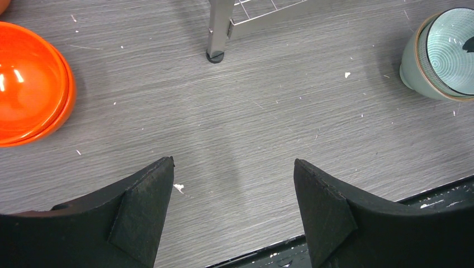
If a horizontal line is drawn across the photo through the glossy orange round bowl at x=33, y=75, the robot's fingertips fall below it.
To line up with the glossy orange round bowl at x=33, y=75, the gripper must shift left.
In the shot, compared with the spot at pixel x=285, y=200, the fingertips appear higher.
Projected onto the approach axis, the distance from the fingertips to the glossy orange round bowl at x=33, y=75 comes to 11.9 cm.
